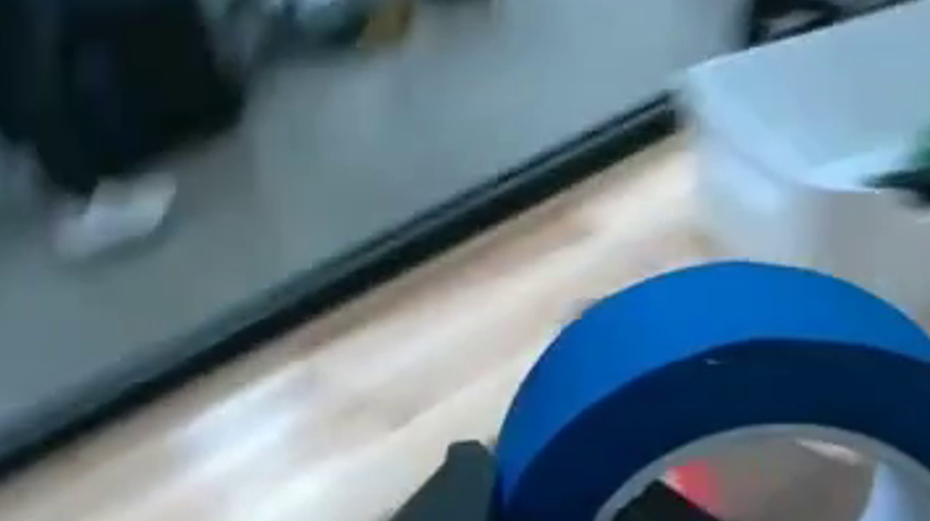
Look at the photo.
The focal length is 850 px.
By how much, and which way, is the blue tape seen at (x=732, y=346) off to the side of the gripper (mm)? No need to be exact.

16 millimeters to the right

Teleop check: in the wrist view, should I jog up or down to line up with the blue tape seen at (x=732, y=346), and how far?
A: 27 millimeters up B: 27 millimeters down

A

